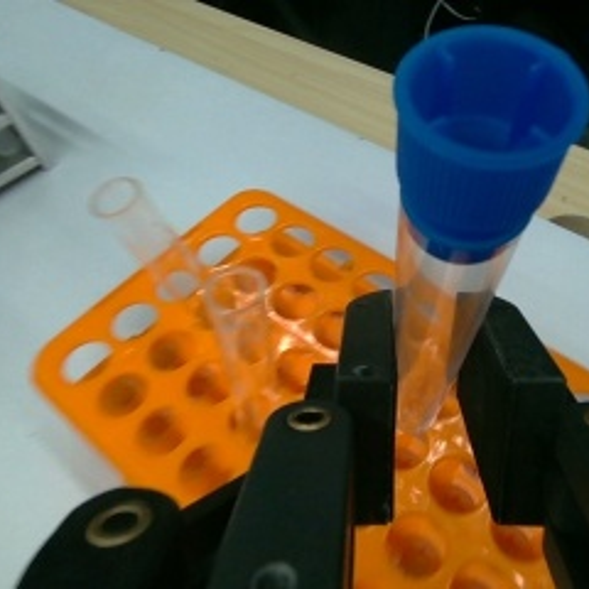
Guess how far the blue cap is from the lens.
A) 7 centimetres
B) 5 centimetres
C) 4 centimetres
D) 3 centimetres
B
